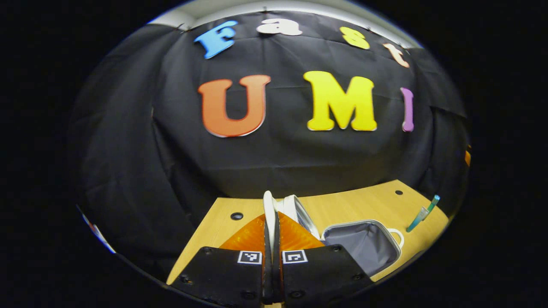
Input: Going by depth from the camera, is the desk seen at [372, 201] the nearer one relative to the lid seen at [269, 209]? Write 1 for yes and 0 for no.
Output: 0
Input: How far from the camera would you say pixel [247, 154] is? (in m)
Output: 0.535 meters
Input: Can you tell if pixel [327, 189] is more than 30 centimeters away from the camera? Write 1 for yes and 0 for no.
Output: 1
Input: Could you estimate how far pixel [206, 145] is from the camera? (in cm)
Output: 51.9 centimeters
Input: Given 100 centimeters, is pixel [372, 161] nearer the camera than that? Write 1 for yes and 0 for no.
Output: 1
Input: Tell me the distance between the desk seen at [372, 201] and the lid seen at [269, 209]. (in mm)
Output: 600 millimeters
